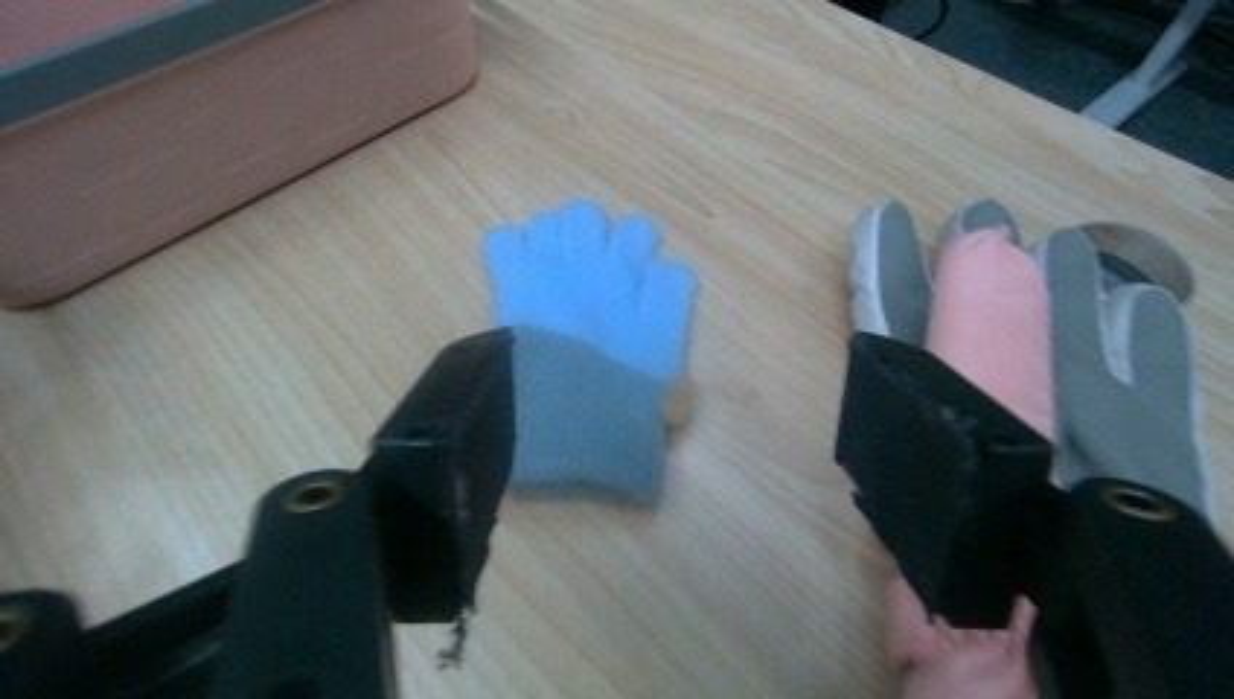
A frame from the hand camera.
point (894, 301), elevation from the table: 0.03 m
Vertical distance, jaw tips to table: 0.11 m
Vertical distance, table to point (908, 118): 0.00 m
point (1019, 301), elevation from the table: 0.06 m
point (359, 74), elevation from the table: 0.04 m
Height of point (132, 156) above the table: 0.05 m
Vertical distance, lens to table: 0.20 m
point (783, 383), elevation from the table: 0.00 m
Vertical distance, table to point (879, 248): 0.03 m
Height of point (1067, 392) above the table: 0.04 m
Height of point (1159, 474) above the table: 0.03 m
